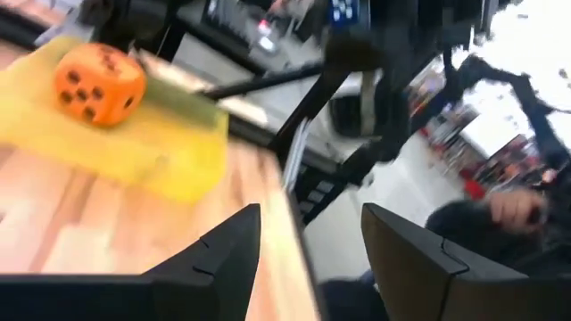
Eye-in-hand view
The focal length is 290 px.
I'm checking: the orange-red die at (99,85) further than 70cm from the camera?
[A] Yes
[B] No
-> [B] No
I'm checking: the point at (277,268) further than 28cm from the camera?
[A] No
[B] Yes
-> [B] Yes
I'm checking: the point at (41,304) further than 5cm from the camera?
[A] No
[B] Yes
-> [A] No
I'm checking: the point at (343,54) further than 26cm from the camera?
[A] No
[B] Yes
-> [A] No
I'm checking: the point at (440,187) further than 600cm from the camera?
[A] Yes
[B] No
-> [B] No
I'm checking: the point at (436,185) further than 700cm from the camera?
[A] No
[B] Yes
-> [A] No
